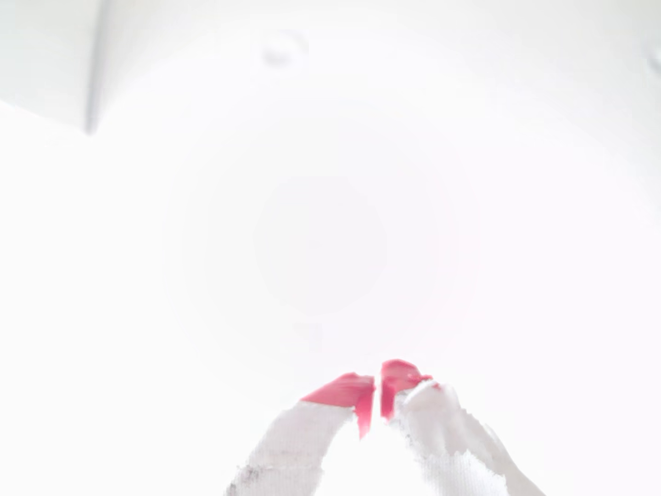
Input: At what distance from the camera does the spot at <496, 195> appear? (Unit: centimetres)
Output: 22.8
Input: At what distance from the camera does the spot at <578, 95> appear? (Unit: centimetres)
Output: 22.0
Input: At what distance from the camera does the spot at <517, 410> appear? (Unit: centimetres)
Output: 23.2
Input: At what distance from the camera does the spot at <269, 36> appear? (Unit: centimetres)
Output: 23.2
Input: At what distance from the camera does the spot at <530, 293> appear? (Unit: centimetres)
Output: 22.7
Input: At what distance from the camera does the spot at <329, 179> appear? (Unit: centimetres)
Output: 23.5
